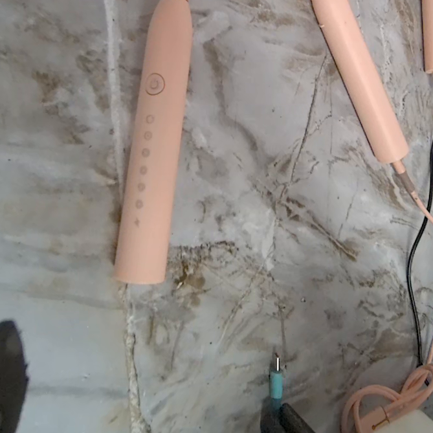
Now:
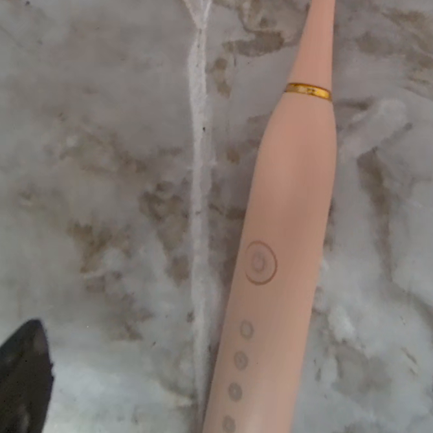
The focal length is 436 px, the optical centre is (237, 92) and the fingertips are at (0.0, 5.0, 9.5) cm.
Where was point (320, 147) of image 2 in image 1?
[183, 26]
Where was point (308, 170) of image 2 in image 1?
[177, 37]
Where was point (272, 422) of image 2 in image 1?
[166, 171]
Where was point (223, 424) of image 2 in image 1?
[138, 185]
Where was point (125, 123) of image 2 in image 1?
[65, 13]
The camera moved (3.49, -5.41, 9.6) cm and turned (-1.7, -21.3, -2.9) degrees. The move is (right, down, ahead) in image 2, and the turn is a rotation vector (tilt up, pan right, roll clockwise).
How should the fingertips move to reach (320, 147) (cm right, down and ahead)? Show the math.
Same point in image 1: (183, 26)
Lens distortion: small, but non-square pixels can throw off triangulation
Estimated depth ≈ 12.5 cm
Right of the camera = (x - centre x) × depth / focal length = (320 - 237) × 12.5 / 436 = 2.4 cm
Down from the camera = (y - centre y) × depth / focal length = (147 - 92) × 12.5 / 436 = 1.6 cm
From the fingertips = (right, down, depth) - fingertips = (2.4, 1.6, 12.5) - (0.0, 5.0, 9.5) = (2.4, -3.4, 3.0) cm
Between the fingers? no
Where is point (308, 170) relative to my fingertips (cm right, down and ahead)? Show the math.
Same point in image 1: (177, 37)
Lens distortion: small
With the camera's turn undone = (177, 37) rotated by (1.7, 21.3, 2.9) degrees = (345, 24)
Shift in y = 24 - 170 = -146 px
Pixels from centre = 24 - 92 = -68 px
Depth = (focal length × move down - pixels from centre × move ahead) / shift = (436 × (-5.41) - (-68) × 9.6) / (-146) = (-2358.76 - (-652.8)) / (-146) = -1705.96 / (-146) = 11.7 cm
Right of the camera = (x - centre x) × depth / focal length = (308 - 237) × 11.7 / 436 = 1.9 cm
Down from the camera = (y - centre y) × depth / focal length = (170 - 92) × 11.7 / 436 = 2.1 cm
From the fingertips = (right, down, depth) - fingertips = (1.9, 2.1, 11.7) - (0.0, 5.0, 9.5) = (1.9, -2.9, 2.2) cm
Between the fingers? no
